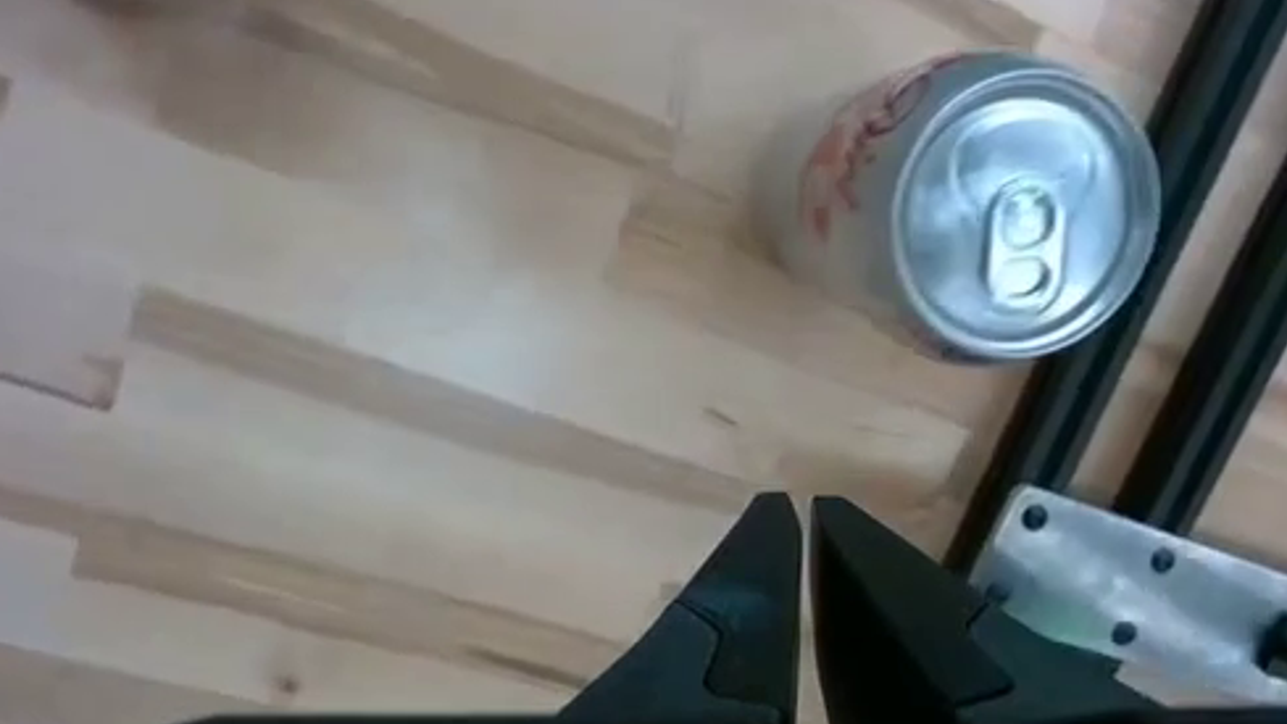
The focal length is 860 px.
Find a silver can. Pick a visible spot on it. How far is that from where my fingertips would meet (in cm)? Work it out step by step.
Where the fingertips would meet: at (825, 539), depth: about 10.9 cm
Silver can: at (959, 204), depth: about 16.2 cm
Ahead = object depth - fingertip depth = 16.2 - 10.9 = 5.3 cm
Right of the fingertips: about 3.1 cm
Down from the fingertips: about -5.4 cm
Straight-line distance = sqrt(ahead^2 + right^2 + down^2) = sqrt(5.3^2 + 3.1^2 + (-5.4)^2) = 8.2 cm
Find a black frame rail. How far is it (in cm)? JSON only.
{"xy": [1275, 309], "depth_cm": 29.5}
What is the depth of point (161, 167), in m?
0.248
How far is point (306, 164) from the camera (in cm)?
25.4
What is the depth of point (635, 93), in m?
0.262
